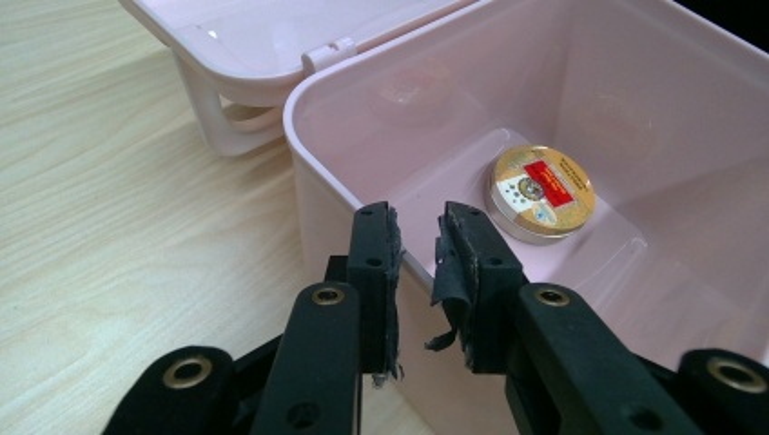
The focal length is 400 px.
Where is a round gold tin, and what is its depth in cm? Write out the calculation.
Position in the image: (541, 198)
Edge pixels: (486, 194), (593, 194)
Size in the image = 593 − 486 = 107 px
Actual size ≈ 7.2 cm
Depth = focal length × actual size / size in the image = 400 × 7.2 / 107 = 26.9 cm
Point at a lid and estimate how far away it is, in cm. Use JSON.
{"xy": [247, 38], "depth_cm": 19.7}
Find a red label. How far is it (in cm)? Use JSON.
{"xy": [537, 169], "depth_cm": 26.8}
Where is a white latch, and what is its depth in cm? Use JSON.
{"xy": [340, 49], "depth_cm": 14.6}
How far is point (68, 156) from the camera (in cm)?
25.2
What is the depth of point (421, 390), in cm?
16.9
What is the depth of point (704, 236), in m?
0.24
